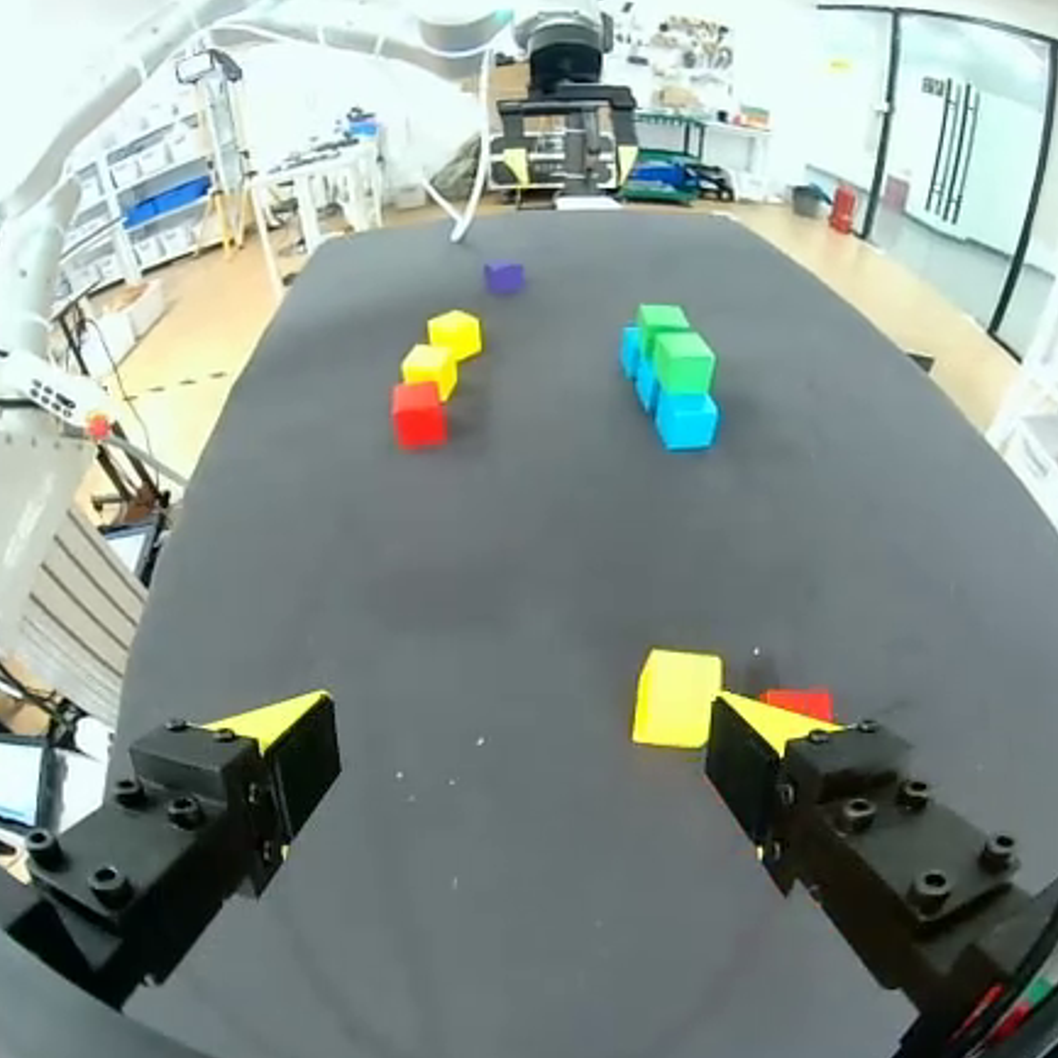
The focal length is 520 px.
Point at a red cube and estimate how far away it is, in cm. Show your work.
Pixel: (414, 404)
Edge pixels: (415, 385), (422, 446)
Apparent span = sqrt((422 - 415)^2 + (446 - 385)^2) = 61 px
Actual span: about 4.0 cm
Depth = focal length * actual span / apparent span = 520 * 4.0 / 61 = 34.1 cm
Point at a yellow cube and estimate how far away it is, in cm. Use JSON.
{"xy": [680, 682], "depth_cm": 19.0}
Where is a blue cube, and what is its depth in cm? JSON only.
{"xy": [685, 416], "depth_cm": 30.7}
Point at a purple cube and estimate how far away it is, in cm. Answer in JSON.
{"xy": [507, 279], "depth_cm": 48.1}
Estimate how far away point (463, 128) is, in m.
3.10
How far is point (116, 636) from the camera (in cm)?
47.0
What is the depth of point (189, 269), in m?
2.97
